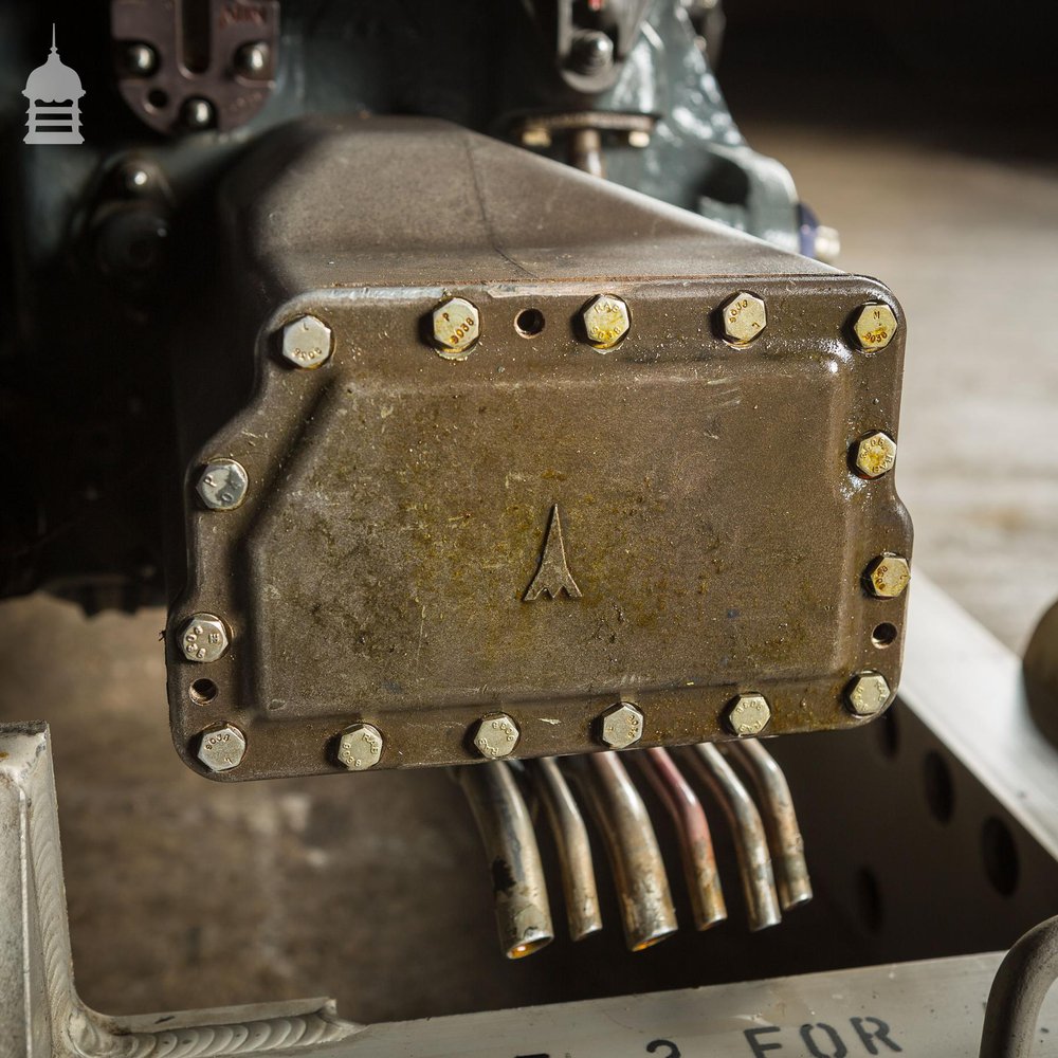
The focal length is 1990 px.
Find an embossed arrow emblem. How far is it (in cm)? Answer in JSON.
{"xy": [552, 566], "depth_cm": 70.5}
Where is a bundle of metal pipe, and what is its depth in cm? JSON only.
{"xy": [638, 841], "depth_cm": 81.0}
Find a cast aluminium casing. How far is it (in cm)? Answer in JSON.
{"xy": [510, 448], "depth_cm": 69.3}
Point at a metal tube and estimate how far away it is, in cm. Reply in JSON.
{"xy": [510, 856], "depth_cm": 79.6}
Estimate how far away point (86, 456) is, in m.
0.936
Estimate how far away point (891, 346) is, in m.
0.715
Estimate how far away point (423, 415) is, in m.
0.685
